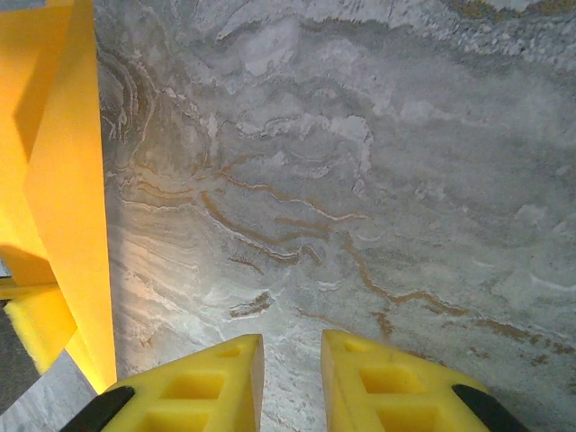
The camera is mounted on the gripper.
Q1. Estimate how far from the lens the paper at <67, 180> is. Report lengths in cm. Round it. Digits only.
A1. 15

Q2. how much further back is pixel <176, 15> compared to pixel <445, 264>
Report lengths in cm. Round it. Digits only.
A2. 6

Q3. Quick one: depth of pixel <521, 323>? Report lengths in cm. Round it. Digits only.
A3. 8

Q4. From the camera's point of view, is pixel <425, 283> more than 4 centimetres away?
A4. Yes

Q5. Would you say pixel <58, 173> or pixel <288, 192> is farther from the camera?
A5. pixel <58, 173>

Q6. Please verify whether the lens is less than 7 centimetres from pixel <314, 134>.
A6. No

